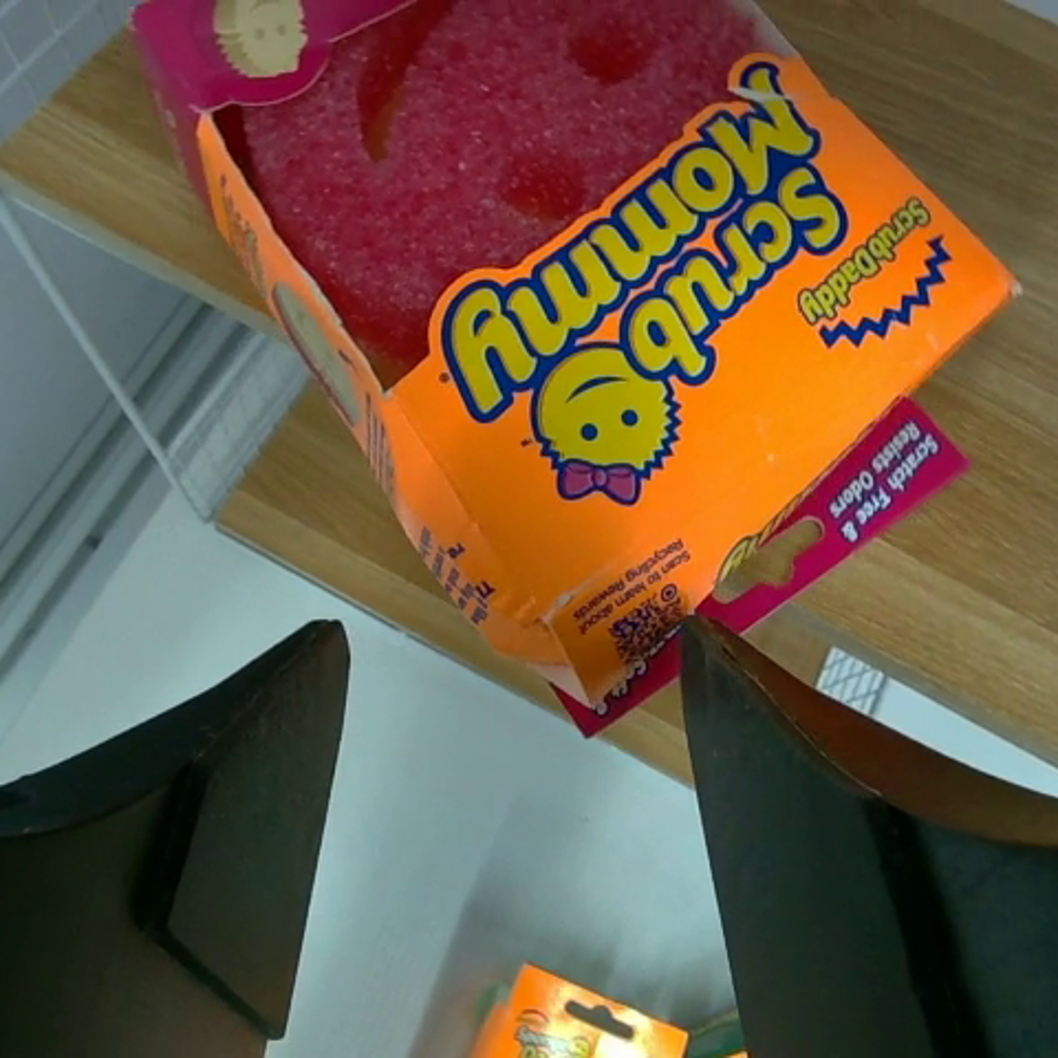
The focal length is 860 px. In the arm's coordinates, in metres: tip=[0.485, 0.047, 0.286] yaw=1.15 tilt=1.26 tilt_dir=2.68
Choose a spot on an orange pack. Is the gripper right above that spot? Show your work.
Orange pack: at (622, 402)
Spot straight below the gripper: (510, 641)
Gap right in the image ≈ 0.014 m
Gap up in the image ≈ 0.032 m
Image right, in the arm's axes = (cos(yaw), sin(yaw)) = (cos(1.15), sin(1.15)) = (0.408, 0.913)
Image up, in the arm's axes = (-sin(yaw), cos(yaw)) = (-0.913, 0.408)
Move = gap right * image right + gap up * image up = 0.014 * (0.408, 0.913) + 0.032 * (-0.913, 0.408) = (-0.024, 0.026) m
Goal = tip + move = (0.485, 0.047) + (-0.024, 0.026) = (0.461, 0.073) m
Distance to move = sqrt((-0.024)^2 + 0.026^2) = 0.035 m
Lined up (within 0.02 m)? 0.035 >= 0.02, so no
